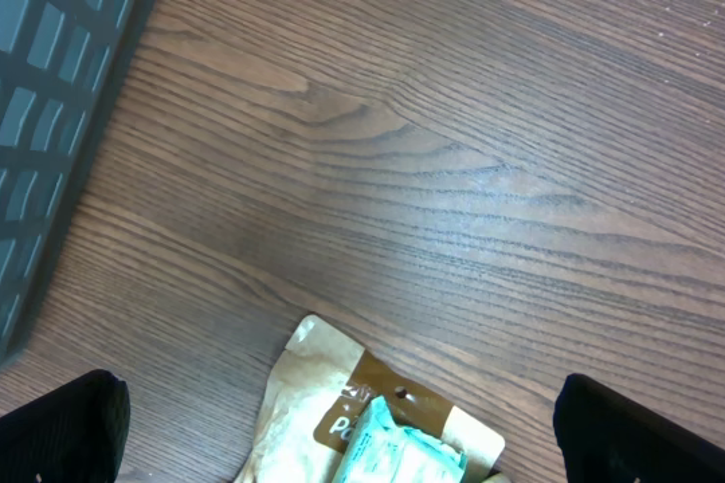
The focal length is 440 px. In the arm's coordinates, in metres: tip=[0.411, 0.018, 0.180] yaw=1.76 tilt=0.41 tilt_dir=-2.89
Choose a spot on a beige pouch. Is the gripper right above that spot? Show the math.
Beige pouch: at (330, 376)
Spot straight below the gripper: (337, 282)
Error right in the picture ≈ -0.003 m
Error up in the picture ≈ -0.057 m
Picture right, in the arm's axes = (cos(yaw), sin(yaw)) = (cos(1.76), sin(1.76)) = (-0.188, 0.982)
Picture up, in the arm's axes = (-sin(yaw), cos(yaw)) = (-0.982, -0.188)
Move = error right · picture right + error up · picture up = -0.003 · (-0.188, 0.982) + (-0.057) · (-0.982, -0.188) = (0.057, 0.008) m
New position = tip + move = (0.411, 0.018) + (0.057, 0.008) = (0.468, 0.026) m
Distance to move = √(0.057² + 0.008²) = 0.058 m
Lined up (within 0.02 m)? 0.058 ≥ 0.02, so no
